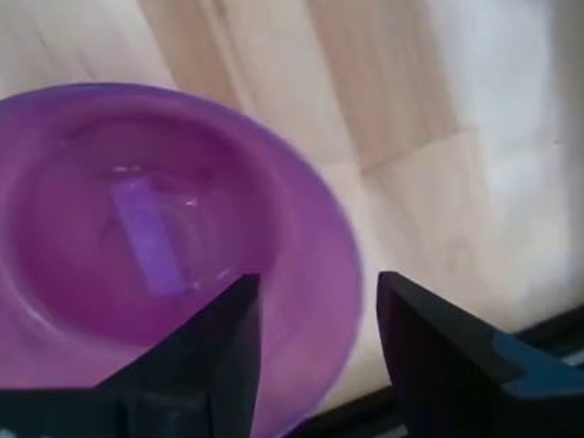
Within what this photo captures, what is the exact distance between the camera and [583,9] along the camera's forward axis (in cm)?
15.5

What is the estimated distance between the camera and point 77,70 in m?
0.133

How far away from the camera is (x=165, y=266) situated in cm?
16.7

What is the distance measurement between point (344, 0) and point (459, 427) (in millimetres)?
120

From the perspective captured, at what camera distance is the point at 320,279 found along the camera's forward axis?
18.0 centimetres

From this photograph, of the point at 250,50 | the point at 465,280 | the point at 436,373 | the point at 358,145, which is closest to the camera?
the point at 436,373

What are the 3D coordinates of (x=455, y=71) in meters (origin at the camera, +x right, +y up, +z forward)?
(0.055, 0.050, 0.156)

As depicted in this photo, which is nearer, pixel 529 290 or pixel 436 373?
pixel 436 373

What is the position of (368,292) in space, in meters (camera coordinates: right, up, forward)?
(0.031, -0.030, 0.189)

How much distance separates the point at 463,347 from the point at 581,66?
0.143 metres

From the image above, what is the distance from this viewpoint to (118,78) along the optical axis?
0.136 m

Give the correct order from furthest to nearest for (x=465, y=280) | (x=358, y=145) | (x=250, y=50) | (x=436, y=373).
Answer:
(x=465, y=280)
(x=358, y=145)
(x=250, y=50)
(x=436, y=373)

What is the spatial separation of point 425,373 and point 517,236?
5.28 inches

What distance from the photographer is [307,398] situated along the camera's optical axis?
0.624 ft

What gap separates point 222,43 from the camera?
0.452ft

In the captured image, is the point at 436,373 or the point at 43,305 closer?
the point at 436,373

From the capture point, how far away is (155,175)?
5.97 inches

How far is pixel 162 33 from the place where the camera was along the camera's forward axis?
0.437 feet

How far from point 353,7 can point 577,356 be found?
0.566ft

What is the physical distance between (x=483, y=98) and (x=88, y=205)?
140 mm

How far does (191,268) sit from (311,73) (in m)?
0.081

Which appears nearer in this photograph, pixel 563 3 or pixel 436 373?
pixel 436 373

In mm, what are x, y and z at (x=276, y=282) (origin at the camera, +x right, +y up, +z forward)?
(-6, -24, 180)
